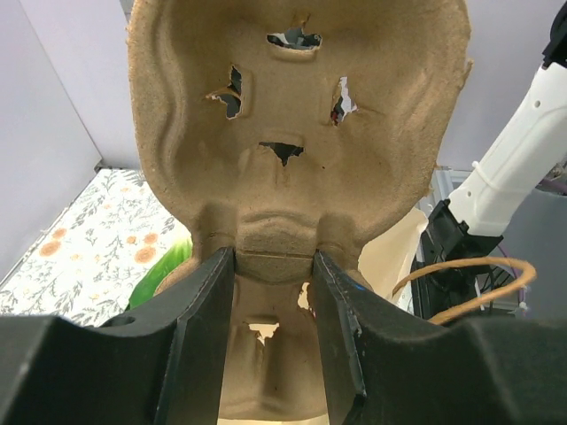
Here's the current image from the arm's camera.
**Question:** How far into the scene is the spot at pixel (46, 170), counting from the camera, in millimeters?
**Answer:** Maybe 727 mm.

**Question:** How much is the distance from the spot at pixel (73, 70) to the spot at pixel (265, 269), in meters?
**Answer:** Approximately 0.792 m.

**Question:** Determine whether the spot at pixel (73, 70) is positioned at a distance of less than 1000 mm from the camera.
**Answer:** Yes

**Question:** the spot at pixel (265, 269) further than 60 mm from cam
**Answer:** Yes

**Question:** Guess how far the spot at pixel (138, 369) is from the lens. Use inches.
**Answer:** Maybe 2.0 in.

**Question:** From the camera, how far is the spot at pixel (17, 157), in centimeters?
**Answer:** Its depth is about 66.0 cm.

